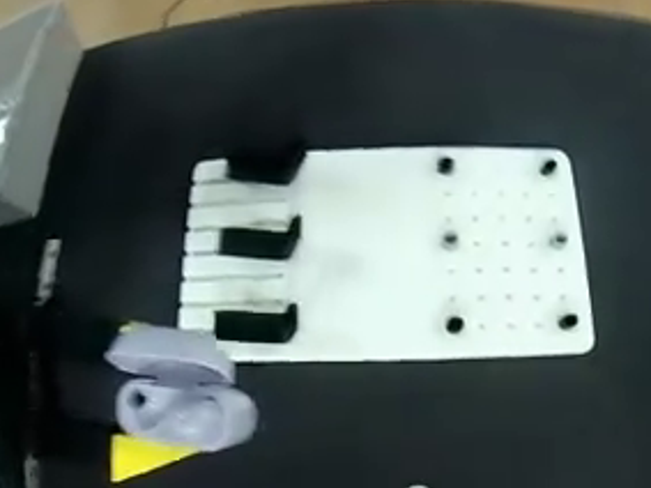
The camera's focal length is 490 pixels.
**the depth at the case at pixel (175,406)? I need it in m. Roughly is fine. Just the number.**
0.16

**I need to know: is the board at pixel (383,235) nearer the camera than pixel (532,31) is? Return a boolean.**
true

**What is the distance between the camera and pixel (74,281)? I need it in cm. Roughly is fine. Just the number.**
39

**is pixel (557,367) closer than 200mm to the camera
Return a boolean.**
false

